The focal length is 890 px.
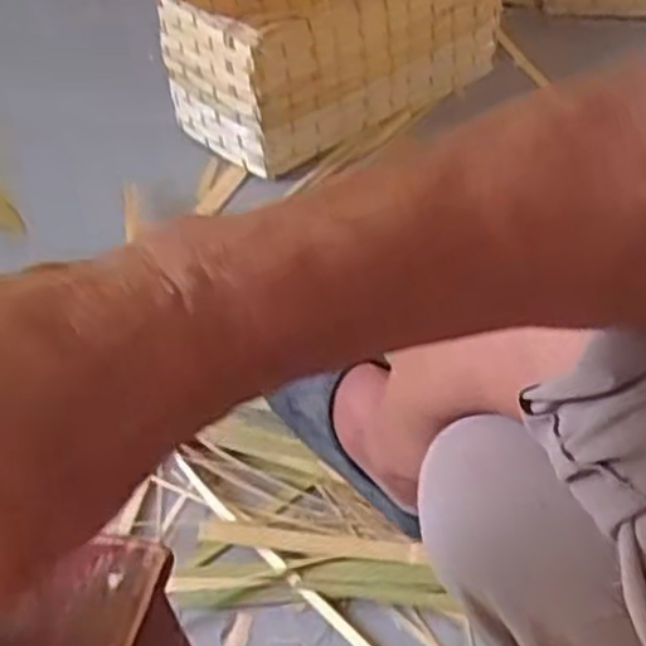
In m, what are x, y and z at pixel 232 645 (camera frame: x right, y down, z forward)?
(-0.074, 0.269, 0.767)

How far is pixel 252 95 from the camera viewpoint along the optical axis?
1074 mm

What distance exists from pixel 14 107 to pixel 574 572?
138.2cm

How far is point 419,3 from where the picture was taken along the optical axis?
3.738 ft

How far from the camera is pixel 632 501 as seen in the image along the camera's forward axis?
11.81 inches

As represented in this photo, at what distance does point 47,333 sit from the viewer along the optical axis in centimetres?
18.6

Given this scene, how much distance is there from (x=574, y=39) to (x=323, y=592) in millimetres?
963

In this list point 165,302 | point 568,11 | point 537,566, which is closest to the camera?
point 165,302

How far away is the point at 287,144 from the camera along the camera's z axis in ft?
3.690

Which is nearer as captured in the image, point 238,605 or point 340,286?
point 340,286

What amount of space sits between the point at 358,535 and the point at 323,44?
592 millimetres

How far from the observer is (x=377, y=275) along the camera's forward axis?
220 millimetres

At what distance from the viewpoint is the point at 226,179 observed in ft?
3.821

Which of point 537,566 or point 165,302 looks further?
point 537,566

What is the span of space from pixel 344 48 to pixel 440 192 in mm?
923

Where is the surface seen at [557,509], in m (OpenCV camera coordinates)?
(0.095, 0.075, 0.355)

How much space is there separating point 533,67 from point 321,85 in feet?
1.354

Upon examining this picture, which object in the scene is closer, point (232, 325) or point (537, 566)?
point (232, 325)

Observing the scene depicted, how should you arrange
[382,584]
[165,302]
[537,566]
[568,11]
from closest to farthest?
[165,302] < [537,566] < [382,584] < [568,11]

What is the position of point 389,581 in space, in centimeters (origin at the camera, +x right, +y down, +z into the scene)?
(5.9, 22.2, 77.5)

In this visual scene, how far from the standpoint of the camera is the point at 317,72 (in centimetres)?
108.9

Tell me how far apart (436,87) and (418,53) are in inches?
3.08

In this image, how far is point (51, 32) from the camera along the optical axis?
1.549 meters
